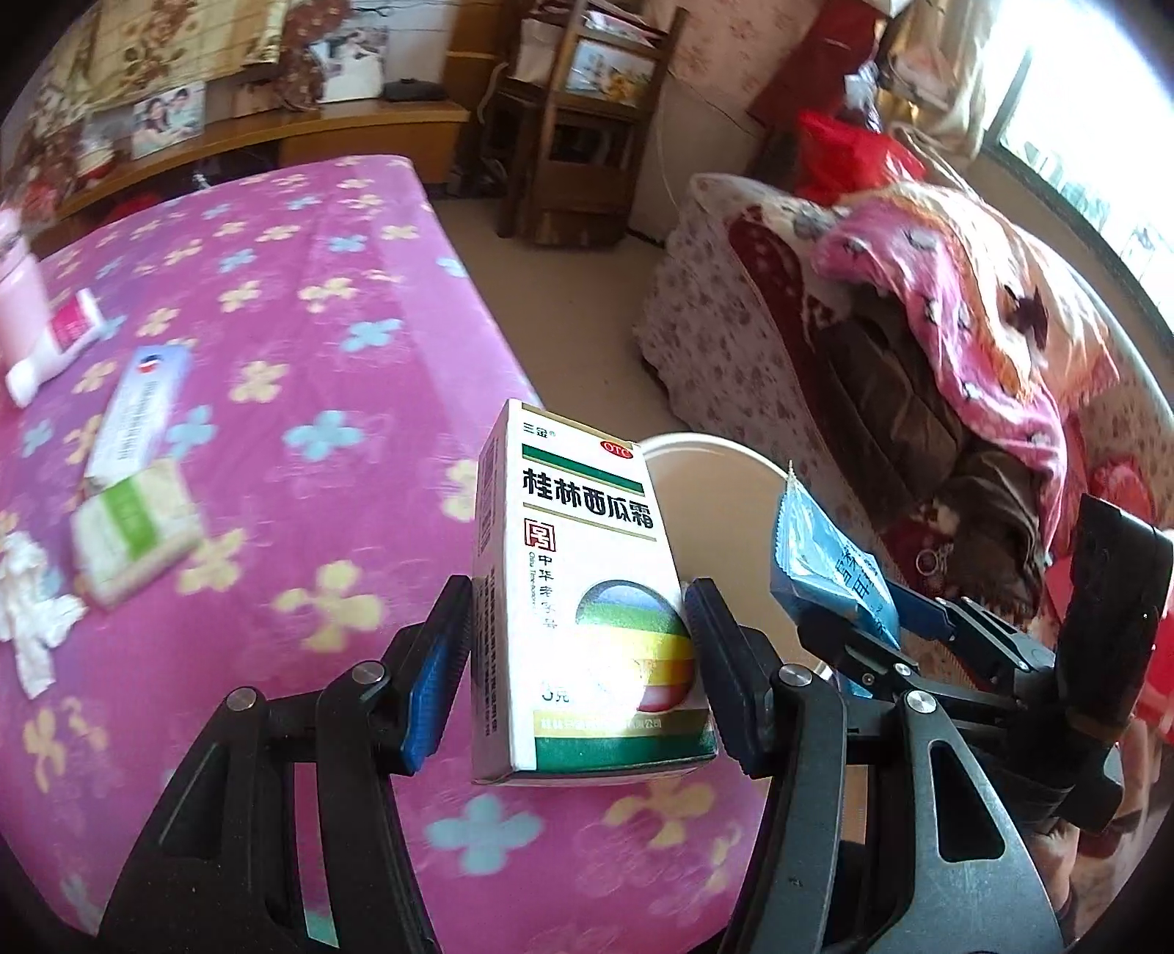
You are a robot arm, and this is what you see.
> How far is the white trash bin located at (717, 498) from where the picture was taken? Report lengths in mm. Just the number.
465
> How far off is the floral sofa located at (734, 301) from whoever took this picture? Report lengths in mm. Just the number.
703
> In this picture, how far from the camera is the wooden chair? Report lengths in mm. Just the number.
1129
